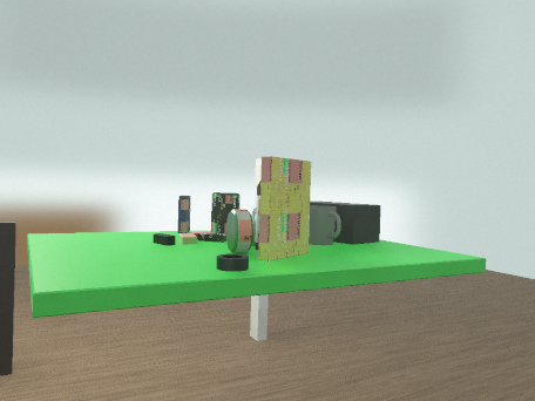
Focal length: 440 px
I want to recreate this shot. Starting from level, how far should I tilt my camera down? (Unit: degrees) 2
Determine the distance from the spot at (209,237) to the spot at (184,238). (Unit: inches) 3
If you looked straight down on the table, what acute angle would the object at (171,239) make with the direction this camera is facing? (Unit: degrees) 46
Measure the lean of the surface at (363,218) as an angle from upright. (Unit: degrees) 0
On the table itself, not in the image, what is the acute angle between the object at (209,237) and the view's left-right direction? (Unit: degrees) 14
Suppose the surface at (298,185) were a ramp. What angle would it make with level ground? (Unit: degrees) 90
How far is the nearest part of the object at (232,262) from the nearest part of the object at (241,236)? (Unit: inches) 4
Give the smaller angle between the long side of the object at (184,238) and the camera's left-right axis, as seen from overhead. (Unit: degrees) 73
